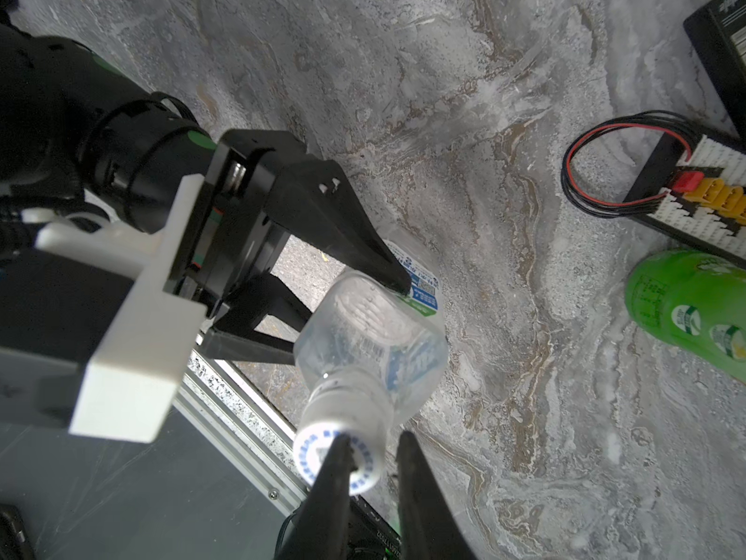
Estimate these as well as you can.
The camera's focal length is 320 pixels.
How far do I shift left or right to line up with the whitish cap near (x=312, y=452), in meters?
Should be 0.021 metres to the left.

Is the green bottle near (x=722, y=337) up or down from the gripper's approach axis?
Move down.

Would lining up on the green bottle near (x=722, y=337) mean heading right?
Yes

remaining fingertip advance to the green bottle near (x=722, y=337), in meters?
0.086 metres along the approach axis.

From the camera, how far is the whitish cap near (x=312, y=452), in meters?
Roughly 0.097 metres from the viewpoint.

